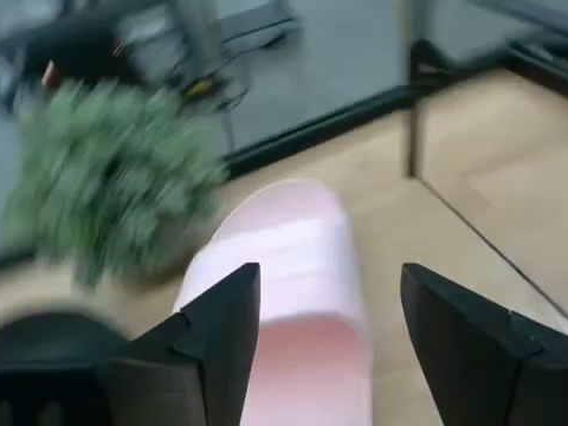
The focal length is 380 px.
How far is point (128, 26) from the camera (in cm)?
219.1
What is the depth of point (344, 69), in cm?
218.6
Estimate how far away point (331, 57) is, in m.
2.311
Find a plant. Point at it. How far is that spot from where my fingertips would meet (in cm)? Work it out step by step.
Where the fingertips would meet: at (335, 284), depth ≈ 11.0 cm
Plant: at (111, 200), depth ≈ 22.8 cm
Forward = object depth - fingertip depth = 22.8 - 11.0 = 11.8 cm
Right of the fingertips ≈ -12.3 cm
Down from the fingertips ≈ -2.9 cm
Distance = √(forward² + right² + down²) = √(11.8² + (-12.3)² + (-2.9)²) = 17.3 cm
